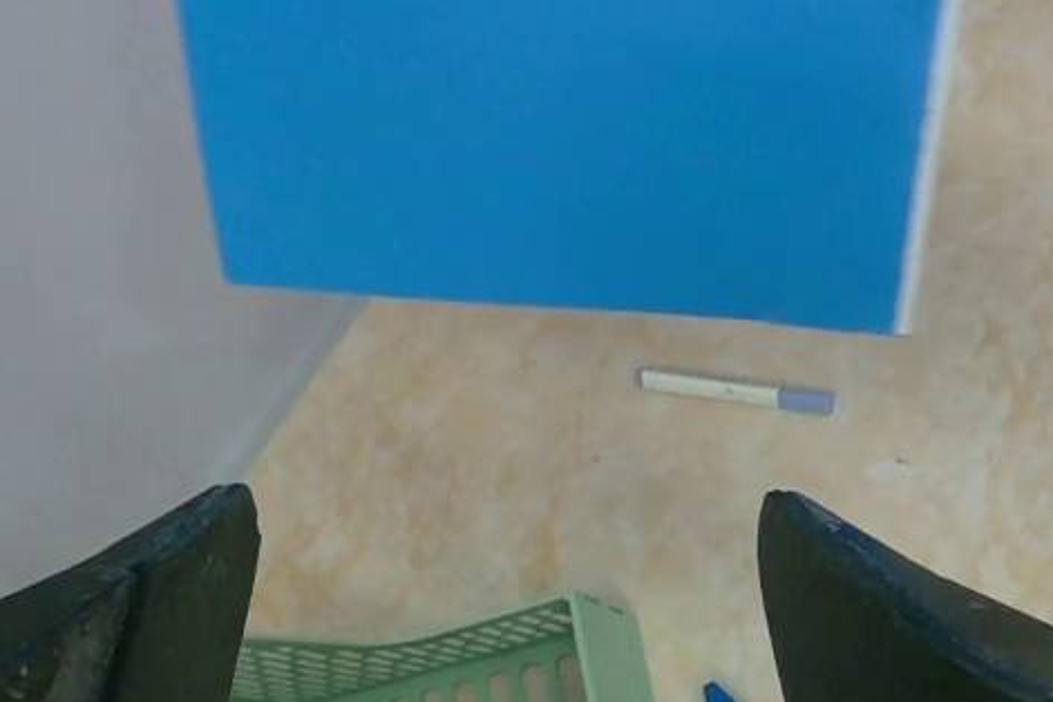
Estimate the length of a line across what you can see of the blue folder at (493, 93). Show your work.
Actual span ~ 21.6 cm
Edges: (193, 93), (940, 93)
Apparent span = 940 - 193 = 747 px
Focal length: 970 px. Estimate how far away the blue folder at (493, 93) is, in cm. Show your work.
Depth = focal length * actual span / apparent span = 970 * 21.6 / 747 = 28.0 cm
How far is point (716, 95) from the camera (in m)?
0.265
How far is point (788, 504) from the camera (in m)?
0.137
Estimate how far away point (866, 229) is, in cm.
27.0
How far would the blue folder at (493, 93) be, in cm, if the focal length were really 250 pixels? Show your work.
Depth = focal length * actual span / apparent span = 250 * 21.6 / 747 = 7.2 cm
